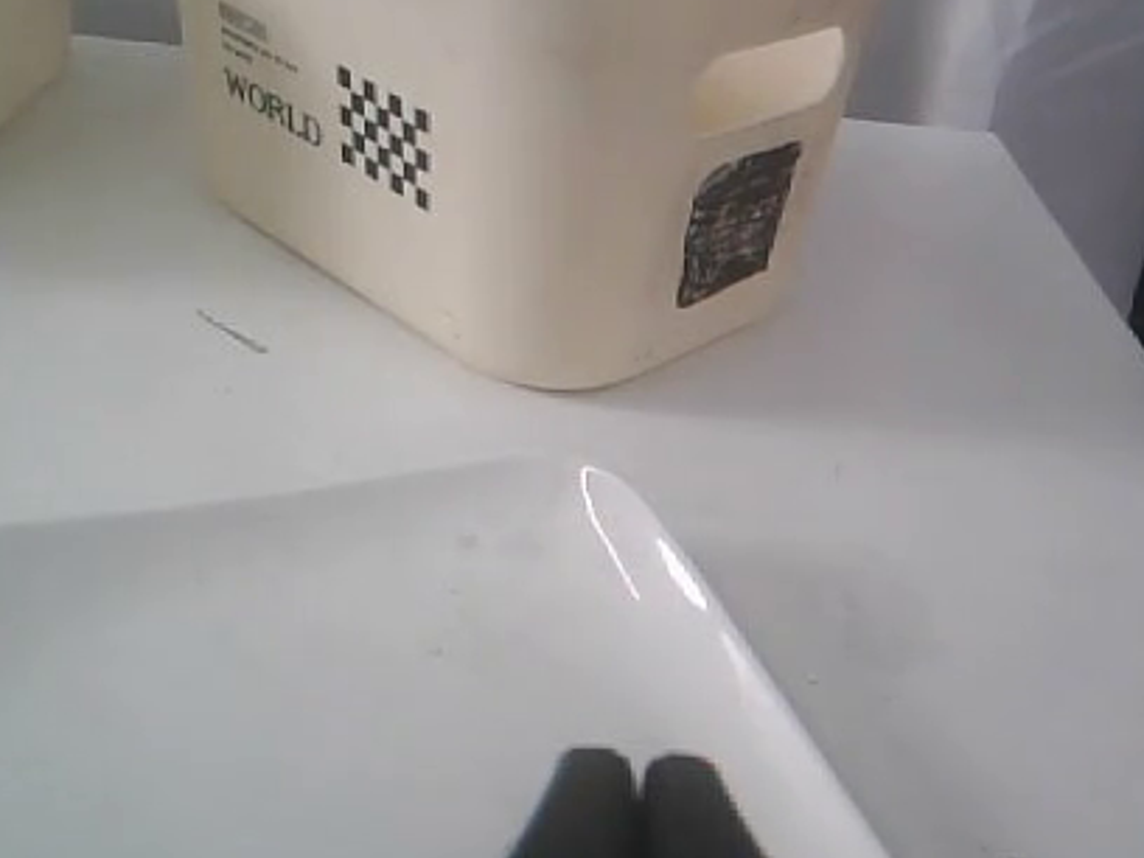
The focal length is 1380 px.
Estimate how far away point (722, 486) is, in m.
0.446
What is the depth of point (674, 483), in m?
0.443
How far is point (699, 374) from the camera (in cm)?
50.3
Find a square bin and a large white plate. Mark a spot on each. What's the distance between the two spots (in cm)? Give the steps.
Square bin: pixel (556, 113), depth: about 39.4 cm
Large white plate: pixel (164, 786), depth: about 31.9 cm
Gap in the image plane: about 19.4 cm
Depth gap = 39.4 - 31.9 = 7.5 cm
Total distance = sqrt(gap in the image plane^2 + depth gap^2) = sqrt(19.4^2 + 7.5^2) = 20.8 cm
